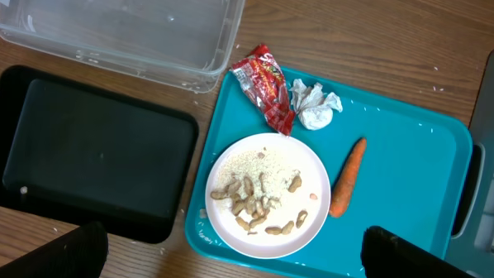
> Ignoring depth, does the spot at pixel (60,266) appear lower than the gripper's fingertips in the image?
yes
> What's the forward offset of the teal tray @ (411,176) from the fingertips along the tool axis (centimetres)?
about 29.2 cm
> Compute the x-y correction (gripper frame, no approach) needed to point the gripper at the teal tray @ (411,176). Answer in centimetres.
right: 28.5 cm / down: 16.9 cm
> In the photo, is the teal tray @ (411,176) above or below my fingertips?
above
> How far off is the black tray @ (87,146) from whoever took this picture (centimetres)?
about 39.4 cm
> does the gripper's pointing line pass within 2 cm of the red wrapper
no
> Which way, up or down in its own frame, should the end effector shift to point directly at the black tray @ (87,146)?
down
